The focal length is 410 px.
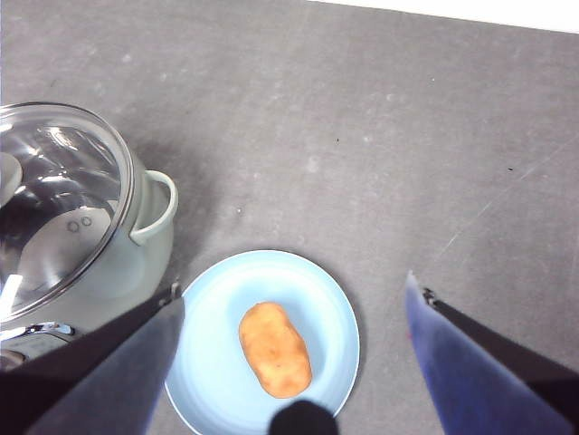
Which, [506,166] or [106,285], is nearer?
[106,285]

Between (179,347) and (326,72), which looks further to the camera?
(326,72)

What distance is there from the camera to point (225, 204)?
524 millimetres

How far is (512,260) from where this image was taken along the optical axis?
1.542ft

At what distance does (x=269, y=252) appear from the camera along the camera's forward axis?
18.25 inches

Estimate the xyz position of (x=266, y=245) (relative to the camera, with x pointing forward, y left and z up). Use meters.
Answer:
(0.494, 0.037, -0.035)

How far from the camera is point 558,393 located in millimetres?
68

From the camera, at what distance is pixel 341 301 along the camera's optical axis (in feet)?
1.442

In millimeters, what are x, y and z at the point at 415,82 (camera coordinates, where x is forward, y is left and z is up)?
(607, -176, 199)

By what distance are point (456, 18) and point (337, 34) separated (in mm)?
196

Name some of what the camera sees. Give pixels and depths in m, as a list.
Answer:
- lid (54, 208): 0.488 m
- steamer (136, 263): 0.382 m
- potato (274, 349): 0.380 m
- plate (307, 290): 0.457 m

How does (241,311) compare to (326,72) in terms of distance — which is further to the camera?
(326,72)

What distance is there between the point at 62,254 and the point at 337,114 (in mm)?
396

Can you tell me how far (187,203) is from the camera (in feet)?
1.730

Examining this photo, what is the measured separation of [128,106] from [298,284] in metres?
0.379

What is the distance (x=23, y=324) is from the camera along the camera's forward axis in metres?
0.324

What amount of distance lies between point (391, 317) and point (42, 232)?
41.4 cm

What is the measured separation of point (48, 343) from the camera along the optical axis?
353mm
